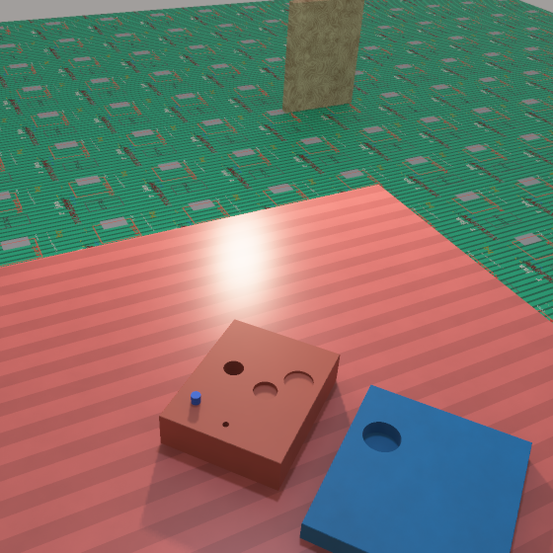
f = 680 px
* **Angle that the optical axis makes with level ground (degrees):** 36 deg
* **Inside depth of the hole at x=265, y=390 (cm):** 0.5cm
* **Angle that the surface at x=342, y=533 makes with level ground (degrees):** 0 deg
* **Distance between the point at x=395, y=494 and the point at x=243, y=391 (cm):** 16.7cm
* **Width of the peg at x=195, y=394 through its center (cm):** 0.9cm
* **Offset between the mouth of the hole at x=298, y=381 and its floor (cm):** 0.3cm
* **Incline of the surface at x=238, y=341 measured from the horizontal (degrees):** 0 deg
